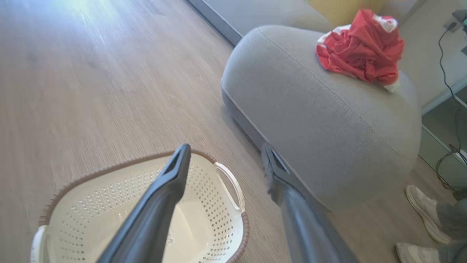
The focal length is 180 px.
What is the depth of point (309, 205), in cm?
6.6
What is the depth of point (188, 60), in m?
0.856
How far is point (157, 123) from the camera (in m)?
0.580
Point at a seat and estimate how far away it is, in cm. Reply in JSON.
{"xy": [328, 120], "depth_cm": 41.7}
